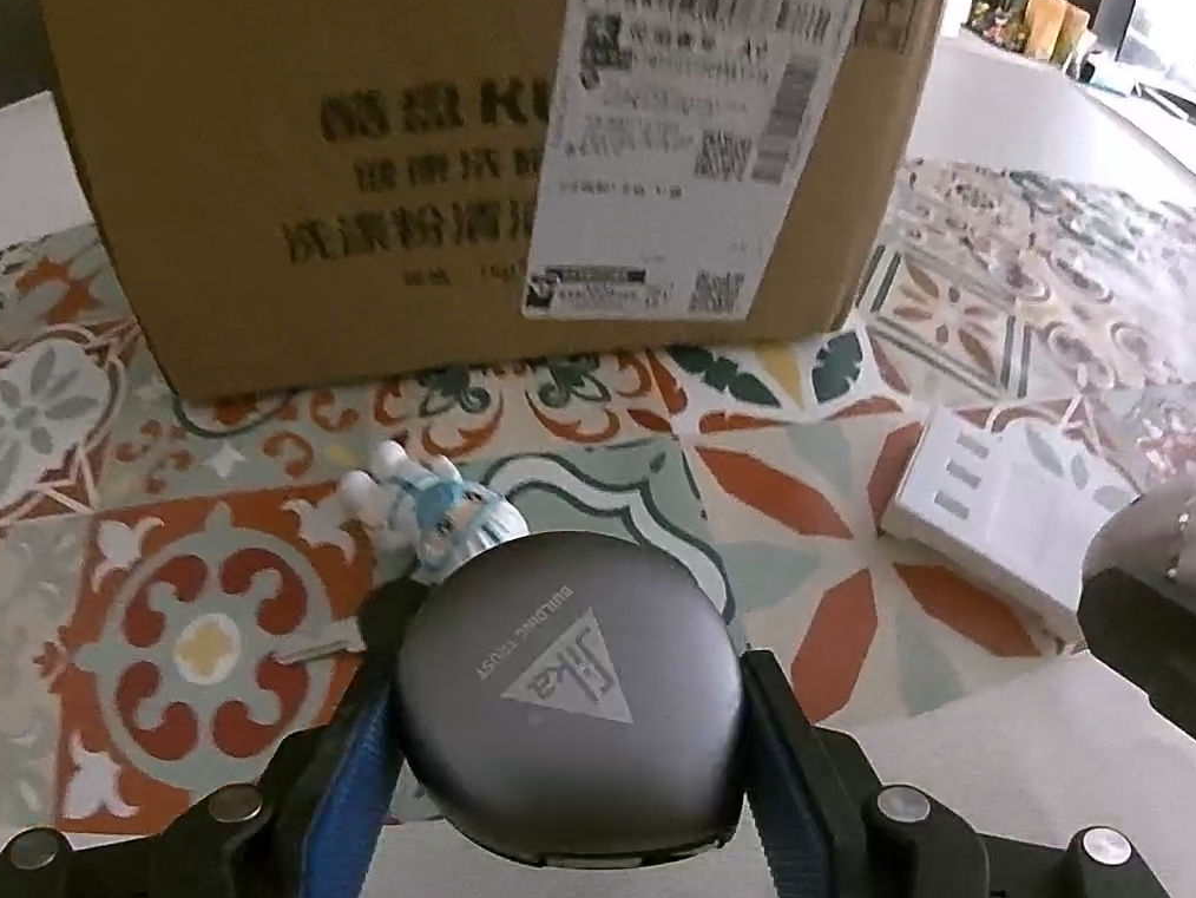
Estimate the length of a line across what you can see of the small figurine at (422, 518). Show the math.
Physical size ≈ 2.5 cm
Opposite edges: (396, 550), (460, 476)
Size in pixels = √((460 − 396)² + (550 − 476)²) = 98 px
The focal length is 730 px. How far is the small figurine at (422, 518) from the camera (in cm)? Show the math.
Distance from the camera = focal length × physical size ÷ size in pixels = 730 × 2.5 ÷ 98 = 18.6 cm
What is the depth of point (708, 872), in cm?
14.4
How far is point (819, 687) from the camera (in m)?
0.173
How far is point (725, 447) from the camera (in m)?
0.219
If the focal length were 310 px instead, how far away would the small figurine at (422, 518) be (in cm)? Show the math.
Distance from the camera = focal length × physical size ÷ size in pixels = 310 × 2.5 ÷ 98 = 7.9 cm
